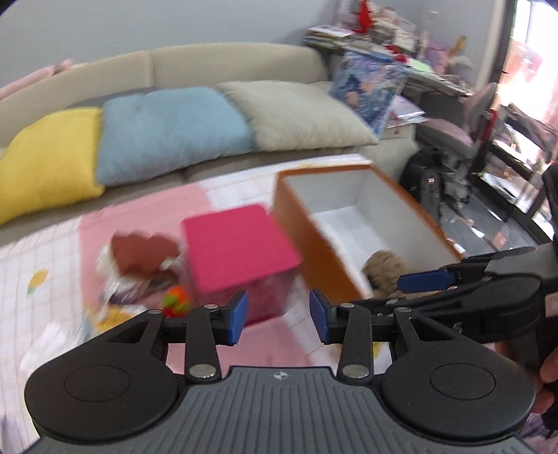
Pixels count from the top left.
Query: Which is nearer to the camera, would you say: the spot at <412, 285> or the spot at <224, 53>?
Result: The spot at <412, 285>
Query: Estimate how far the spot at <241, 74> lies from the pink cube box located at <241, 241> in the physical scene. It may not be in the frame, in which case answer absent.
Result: 45.3 in
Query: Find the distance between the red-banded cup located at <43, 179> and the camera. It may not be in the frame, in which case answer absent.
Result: absent
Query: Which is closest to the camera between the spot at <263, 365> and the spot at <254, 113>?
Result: The spot at <263, 365>
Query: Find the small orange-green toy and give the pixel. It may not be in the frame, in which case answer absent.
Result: <176, 300>
